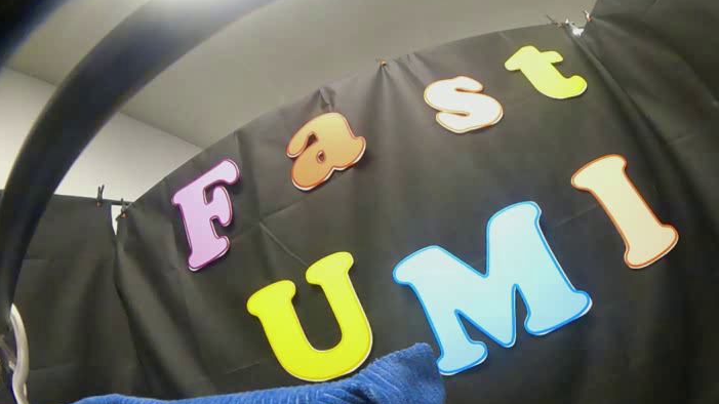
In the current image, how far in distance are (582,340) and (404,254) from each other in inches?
18.57

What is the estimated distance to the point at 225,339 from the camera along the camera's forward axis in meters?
0.819

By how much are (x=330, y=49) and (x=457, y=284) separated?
2.539m

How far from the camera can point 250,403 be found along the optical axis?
4.43 inches

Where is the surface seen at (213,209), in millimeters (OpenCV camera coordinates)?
(-479, 7, 1016)

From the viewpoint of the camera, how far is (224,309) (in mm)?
868

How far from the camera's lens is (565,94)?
80.2 cm

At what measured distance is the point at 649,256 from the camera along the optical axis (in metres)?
0.547

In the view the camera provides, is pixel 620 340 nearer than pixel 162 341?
Yes

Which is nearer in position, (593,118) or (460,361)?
(460,361)

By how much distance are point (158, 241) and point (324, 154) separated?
2.274 ft

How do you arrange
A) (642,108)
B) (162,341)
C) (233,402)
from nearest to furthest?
(233,402)
(642,108)
(162,341)

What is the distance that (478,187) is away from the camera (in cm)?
77.8

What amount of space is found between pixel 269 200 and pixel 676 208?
114.2cm

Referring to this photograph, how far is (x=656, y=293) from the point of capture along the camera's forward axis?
50.6 centimetres

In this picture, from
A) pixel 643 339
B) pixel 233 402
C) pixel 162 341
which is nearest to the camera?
pixel 233 402

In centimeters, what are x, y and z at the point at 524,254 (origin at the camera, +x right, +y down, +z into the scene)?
(36.6, 12.5, 66.2)

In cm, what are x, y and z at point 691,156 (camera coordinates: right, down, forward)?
(82.3, -20.6, 52.5)

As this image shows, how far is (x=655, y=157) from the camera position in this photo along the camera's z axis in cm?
62.4

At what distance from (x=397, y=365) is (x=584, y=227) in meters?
0.728

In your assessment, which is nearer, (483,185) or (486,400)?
(486,400)

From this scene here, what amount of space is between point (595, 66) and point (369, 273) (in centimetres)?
103.1

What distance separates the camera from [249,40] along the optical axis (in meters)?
2.159
